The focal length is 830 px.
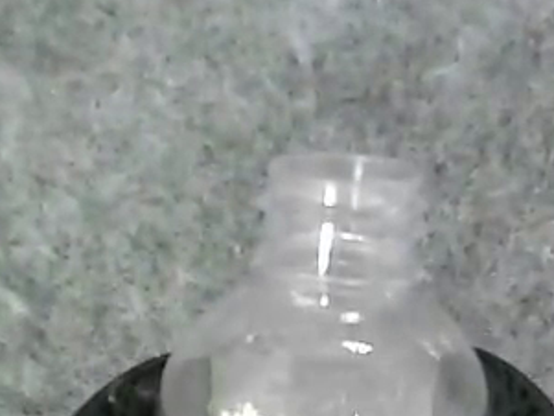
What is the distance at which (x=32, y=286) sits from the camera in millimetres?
136

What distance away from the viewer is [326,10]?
129mm

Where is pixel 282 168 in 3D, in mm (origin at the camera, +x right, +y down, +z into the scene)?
(1, -6, 133)

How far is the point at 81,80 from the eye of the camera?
130 millimetres

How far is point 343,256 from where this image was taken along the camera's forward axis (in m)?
0.126

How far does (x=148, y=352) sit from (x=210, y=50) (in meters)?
0.051

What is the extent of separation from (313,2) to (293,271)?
0.135 feet

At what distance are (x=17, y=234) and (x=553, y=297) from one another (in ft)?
0.295

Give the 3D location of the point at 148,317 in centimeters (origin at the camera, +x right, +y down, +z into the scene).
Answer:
(-2.1, 1.8, 13.9)

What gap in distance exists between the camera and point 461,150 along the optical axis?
0.135 meters

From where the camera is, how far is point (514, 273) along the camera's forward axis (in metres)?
0.141

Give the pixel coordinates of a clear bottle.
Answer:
(317,332)

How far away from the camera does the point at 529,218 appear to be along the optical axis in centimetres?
13.9

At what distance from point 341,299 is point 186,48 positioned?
0.045 meters

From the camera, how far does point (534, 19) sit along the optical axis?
0.429ft
